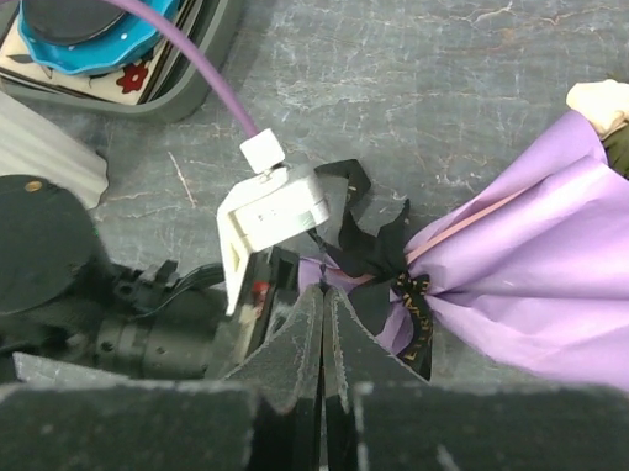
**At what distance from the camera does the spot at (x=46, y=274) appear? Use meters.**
Around 0.178 meters.

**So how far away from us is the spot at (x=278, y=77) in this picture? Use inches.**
19.9 inches, roughly.

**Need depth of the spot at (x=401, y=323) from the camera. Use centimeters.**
I'd say 35.9 centimeters.

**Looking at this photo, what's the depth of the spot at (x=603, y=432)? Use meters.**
That's 0.031 meters.

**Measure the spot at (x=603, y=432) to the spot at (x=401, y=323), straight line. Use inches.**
It comes to 13.2 inches.

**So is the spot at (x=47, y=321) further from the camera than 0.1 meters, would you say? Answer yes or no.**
yes

